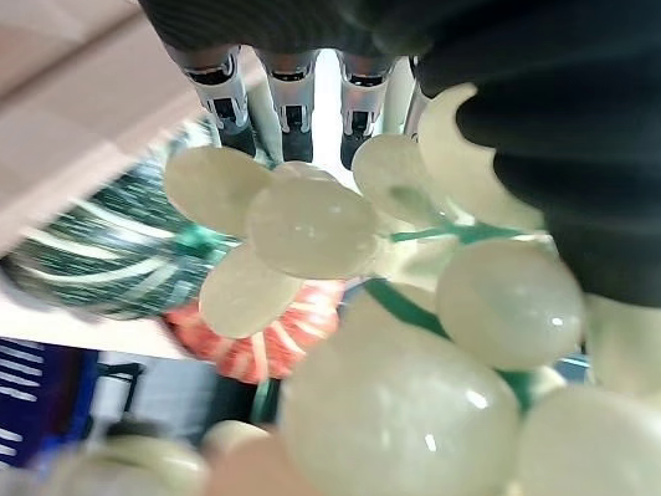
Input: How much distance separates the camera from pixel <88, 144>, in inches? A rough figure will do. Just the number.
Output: 7
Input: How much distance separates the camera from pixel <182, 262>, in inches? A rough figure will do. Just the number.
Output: 11
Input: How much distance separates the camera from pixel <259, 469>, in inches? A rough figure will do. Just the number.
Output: 3
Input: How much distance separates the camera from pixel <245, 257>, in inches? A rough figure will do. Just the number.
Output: 4
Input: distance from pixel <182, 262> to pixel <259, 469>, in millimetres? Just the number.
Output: 223
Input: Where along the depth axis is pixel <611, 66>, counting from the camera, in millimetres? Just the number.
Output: 43
